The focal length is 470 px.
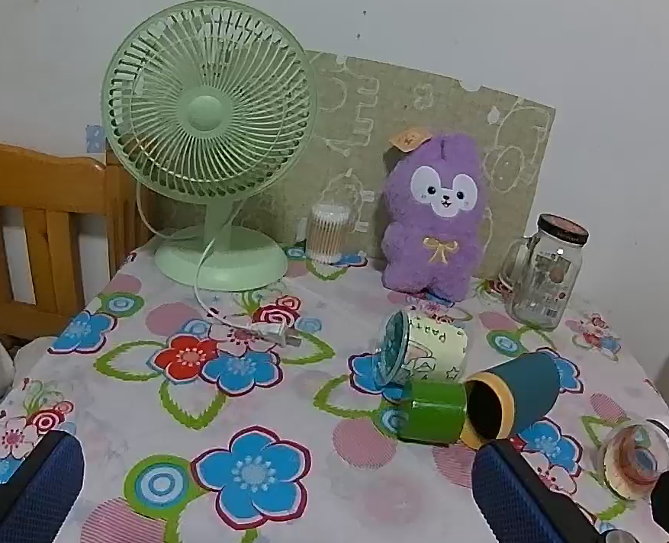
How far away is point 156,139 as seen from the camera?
425 mm

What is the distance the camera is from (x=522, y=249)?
70.6 centimetres

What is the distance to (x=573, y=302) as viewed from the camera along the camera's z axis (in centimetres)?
70.2

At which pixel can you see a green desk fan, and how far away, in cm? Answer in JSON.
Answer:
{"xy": [210, 135], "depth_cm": 42.6}

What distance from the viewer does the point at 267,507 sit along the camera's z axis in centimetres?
28.7

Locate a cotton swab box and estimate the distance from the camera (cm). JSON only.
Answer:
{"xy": [328, 234], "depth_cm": 64.9}

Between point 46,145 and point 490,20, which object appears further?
point 46,145

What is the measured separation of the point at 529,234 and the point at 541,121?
177 mm

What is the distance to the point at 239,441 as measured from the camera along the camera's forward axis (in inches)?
13.36

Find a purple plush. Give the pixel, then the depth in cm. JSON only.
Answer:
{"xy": [439, 219], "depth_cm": 58.7}

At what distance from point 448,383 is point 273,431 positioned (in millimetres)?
148

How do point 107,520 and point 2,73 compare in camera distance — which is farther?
point 2,73

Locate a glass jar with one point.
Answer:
[549,272]

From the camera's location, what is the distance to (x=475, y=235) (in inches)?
24.06

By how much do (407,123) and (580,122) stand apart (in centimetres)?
27.7

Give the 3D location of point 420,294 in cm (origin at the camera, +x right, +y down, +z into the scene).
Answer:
(11.6, 3.0, 62.2)

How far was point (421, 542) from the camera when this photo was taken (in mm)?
279

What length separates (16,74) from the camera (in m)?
0.57

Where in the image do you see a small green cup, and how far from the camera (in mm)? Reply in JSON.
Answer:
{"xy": [435, 409], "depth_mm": 351}

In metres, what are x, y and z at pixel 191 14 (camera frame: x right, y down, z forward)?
(-0.128, -0.250, 0.388)

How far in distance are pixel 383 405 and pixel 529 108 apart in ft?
1.58

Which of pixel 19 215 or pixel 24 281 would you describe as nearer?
pixel 19 215
